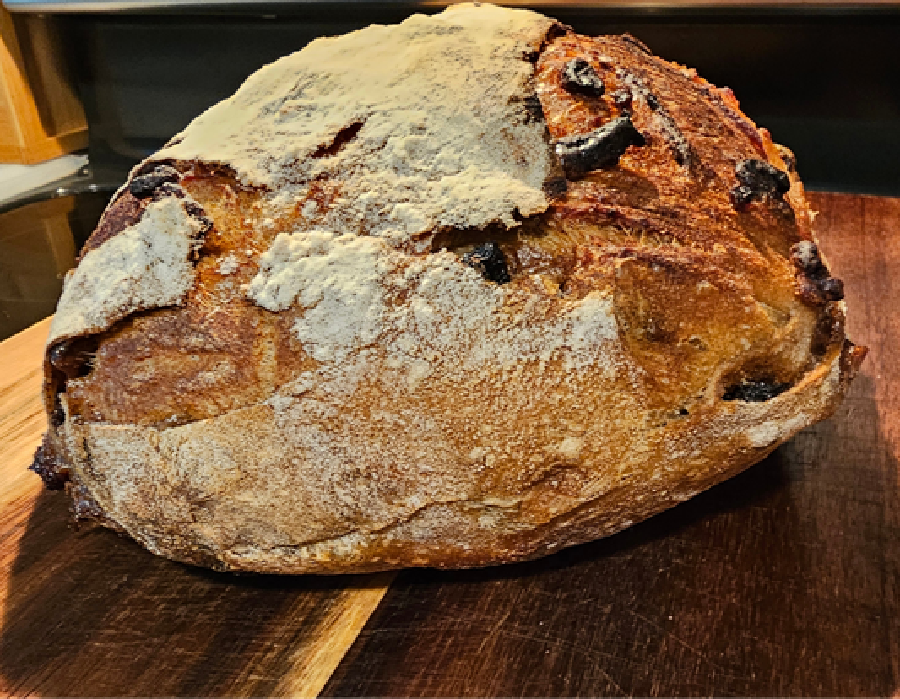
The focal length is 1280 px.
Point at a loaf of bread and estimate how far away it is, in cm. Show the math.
Location: (438, 309)
Opposite edges: (46, 384), (809, 235)
Size in the image = √((809 − 46)² + (384 − 235)²) = 777 px
Physical size ≈ 22.5 cm
Depth = focal length × physical size ÷ size in the image = 1280 × 22.5 ÷ 777 = 37.1 cm
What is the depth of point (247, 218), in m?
0.377
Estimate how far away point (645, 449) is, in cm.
36.8
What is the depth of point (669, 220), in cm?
36.8
